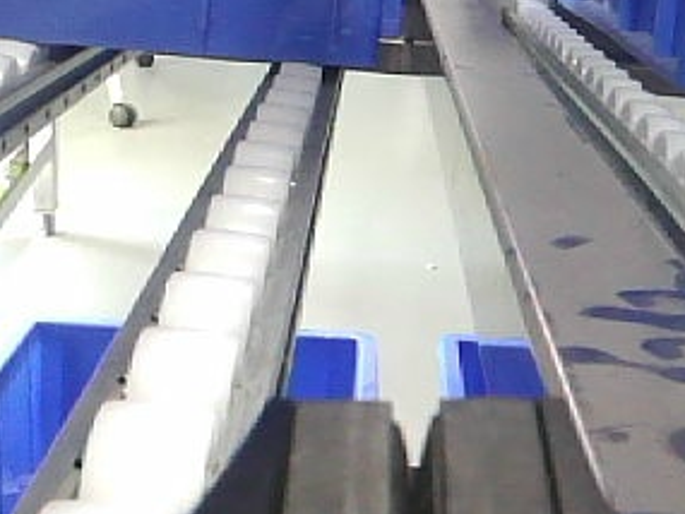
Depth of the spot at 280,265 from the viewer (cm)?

37.9 cm

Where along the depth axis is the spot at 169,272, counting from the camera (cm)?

36.1 cm

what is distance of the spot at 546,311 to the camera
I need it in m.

0.313 m

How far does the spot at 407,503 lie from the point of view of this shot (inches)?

3.7 in

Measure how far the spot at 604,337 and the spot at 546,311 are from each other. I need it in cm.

2.0 cm

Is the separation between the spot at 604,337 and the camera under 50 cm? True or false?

True

